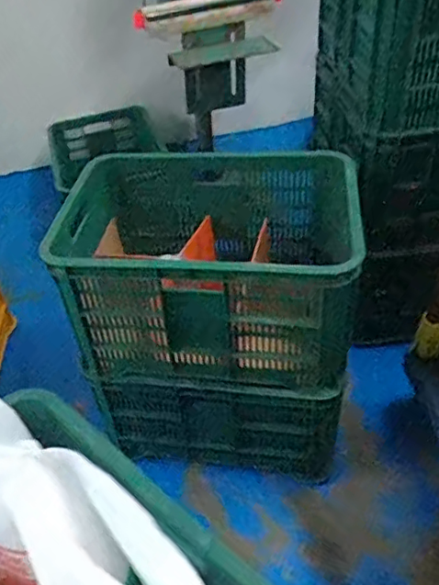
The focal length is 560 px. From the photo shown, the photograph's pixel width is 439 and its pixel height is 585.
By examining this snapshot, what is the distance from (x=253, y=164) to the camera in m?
1.107

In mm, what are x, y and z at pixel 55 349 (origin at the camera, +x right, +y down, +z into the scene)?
(-470, 163, 1573)

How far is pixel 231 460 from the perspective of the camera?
119.3cm

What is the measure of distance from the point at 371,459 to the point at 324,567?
0.845ft

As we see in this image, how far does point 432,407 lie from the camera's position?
1248mm

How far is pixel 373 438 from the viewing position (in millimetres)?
1243

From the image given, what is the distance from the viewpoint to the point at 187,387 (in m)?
1.069

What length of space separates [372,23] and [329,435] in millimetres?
771

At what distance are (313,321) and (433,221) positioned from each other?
476 millimetres

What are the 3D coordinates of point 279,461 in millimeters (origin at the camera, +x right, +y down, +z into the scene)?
(124, 356, 1209)

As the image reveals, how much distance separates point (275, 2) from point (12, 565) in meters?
1.384

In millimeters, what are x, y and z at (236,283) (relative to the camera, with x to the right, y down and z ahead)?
(25, -14, 874)

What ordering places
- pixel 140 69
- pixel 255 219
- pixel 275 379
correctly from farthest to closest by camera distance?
pixel 140 69 → pixel 255 219 → pixel 275 379

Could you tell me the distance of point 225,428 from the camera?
1.143 metres

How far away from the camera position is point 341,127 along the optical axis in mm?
1259

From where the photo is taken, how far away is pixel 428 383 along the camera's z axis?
1.244 metres

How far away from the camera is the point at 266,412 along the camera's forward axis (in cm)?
109.2

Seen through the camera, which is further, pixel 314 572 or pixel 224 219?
pixel 224 219

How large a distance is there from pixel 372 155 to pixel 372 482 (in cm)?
68.0

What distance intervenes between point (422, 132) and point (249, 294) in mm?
498

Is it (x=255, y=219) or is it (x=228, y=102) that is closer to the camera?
(x=255, y=219)

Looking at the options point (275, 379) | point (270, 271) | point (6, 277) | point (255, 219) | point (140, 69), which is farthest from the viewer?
point (140, 69)

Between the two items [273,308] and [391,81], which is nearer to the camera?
[273,308]
